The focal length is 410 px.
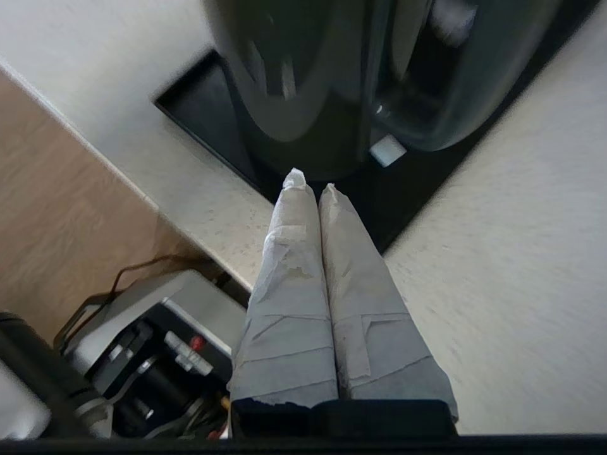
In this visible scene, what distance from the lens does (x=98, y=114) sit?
387 millimetres

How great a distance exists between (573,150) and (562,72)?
77 mm

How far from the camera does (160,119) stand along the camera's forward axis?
38.0cm

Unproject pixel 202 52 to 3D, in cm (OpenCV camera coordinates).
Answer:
(-10.2, -17.6, 40.1)

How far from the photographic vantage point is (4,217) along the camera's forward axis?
1.282 m

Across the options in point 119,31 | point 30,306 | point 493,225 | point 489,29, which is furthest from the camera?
point 30,306

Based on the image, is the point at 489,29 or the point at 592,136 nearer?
the point at 489,29

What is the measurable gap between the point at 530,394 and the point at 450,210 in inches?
5.59

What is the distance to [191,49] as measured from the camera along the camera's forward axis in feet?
1.326

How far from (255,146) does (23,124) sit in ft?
4.875

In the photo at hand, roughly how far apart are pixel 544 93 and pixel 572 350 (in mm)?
215

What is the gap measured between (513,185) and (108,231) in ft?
4.018

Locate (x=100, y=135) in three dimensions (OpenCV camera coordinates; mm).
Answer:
(-196, -89, 379)

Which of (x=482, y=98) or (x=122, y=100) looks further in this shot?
(x=122, y=100)

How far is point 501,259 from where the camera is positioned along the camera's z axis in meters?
0.316

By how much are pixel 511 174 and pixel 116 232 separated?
120.6cm

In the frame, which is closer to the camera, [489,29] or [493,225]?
[489,29]

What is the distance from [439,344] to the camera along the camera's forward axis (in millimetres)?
298

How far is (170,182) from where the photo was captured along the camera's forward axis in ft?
1.177

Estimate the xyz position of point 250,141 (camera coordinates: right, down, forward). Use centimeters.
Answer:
(-4.2, -6.7, 31.6)

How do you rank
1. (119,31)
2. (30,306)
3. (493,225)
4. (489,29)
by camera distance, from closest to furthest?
(489,29), (493,225), (119,31), (30,306)

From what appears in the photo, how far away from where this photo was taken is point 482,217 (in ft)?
1.075

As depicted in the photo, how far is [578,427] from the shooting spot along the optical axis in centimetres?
27.8
